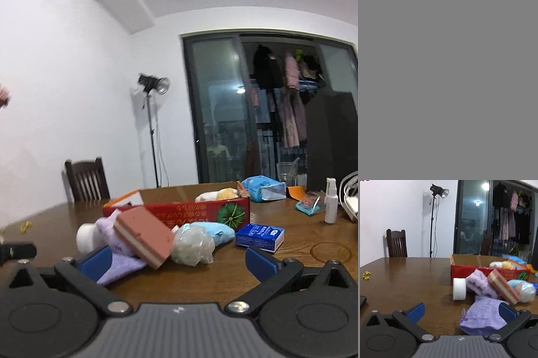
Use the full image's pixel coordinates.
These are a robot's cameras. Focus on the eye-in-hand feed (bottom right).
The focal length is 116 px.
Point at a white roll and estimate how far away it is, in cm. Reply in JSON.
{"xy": [459, 289], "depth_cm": 28.2}
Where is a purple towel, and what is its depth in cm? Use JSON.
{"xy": [480, 285], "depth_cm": 28.8}
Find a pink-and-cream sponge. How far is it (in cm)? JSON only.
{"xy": [504, 289], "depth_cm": 27.3}
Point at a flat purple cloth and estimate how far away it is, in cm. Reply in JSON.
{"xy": [482, 317], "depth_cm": 20.3}
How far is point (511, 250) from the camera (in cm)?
361.6
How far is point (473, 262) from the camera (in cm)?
60.7
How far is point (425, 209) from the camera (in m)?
1.713
